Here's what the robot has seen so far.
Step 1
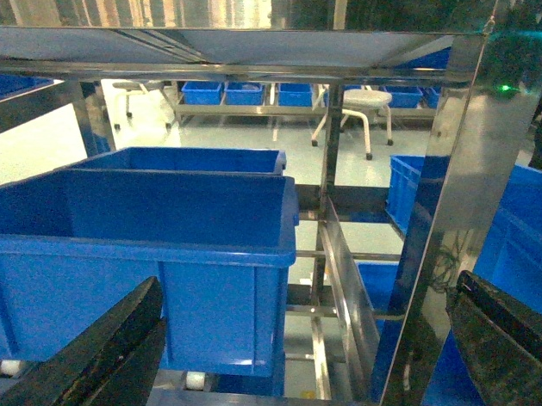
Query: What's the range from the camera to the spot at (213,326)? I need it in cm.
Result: 38.4 cm.
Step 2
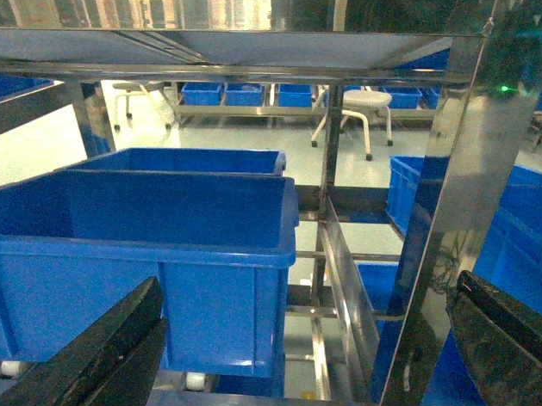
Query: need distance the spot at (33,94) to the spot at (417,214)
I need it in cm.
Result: 93.9 cm.
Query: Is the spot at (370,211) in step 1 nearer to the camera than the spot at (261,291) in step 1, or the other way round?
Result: The spot at (261,291) in step 1.
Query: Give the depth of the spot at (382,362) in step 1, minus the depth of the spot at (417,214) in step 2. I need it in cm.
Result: 7.8 cm.
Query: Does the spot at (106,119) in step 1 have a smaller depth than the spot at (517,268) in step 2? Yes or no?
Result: No.
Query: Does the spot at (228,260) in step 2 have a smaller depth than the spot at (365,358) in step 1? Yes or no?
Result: Yes.
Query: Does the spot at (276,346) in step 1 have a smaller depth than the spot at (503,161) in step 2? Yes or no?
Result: No.
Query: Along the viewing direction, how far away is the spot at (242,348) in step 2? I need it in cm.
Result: 39.2 cm.
